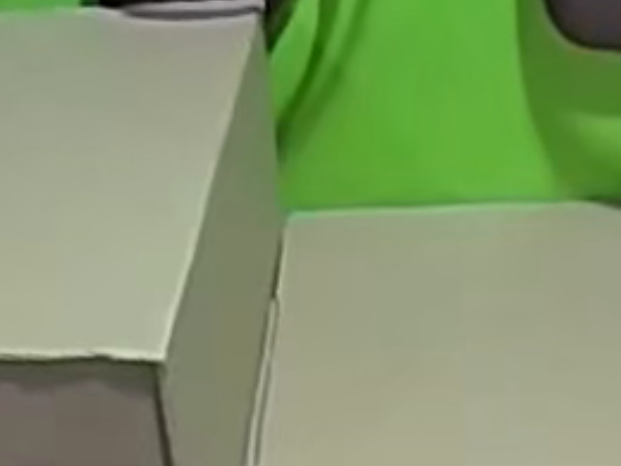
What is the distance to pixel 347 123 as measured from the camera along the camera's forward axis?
0.662 metres

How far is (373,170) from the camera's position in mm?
669

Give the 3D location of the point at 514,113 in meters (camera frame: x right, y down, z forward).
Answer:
(0.078, -0.046, 0.654)

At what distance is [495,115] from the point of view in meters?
0.656

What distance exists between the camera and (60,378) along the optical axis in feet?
1.234

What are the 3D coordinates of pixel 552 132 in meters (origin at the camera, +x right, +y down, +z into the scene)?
(0.093, -0.038, 0.655)

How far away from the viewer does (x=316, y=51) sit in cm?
64.8

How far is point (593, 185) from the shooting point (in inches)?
26.11

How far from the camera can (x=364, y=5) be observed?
0.642 m

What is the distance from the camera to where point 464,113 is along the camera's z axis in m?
0.657

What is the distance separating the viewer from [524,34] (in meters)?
0.641
